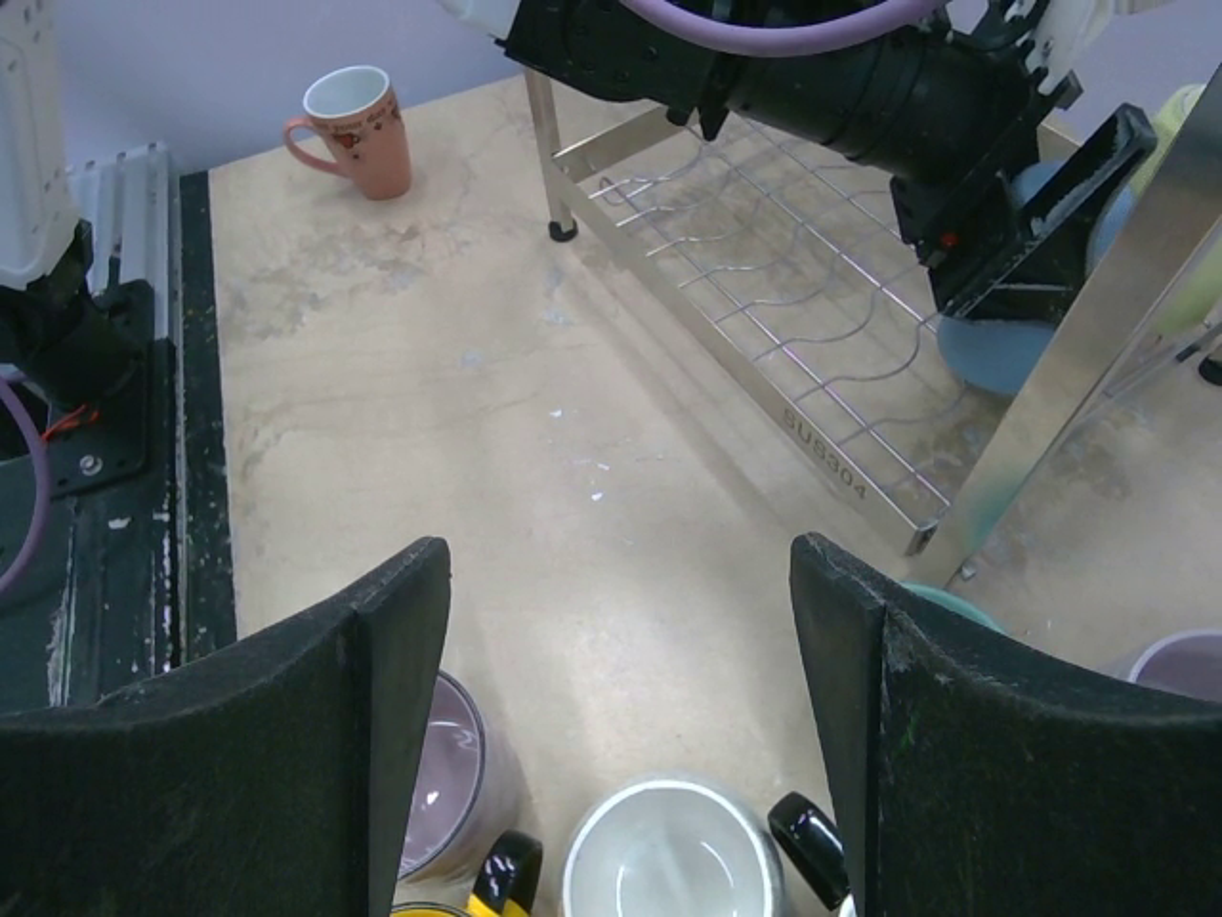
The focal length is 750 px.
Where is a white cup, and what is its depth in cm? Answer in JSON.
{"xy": [669, 849], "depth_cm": 31.6}
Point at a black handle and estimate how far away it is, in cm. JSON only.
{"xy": [804, 831], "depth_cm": 27.0}
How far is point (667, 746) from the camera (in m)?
0.386
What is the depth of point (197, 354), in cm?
57.7
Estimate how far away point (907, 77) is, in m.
0.289
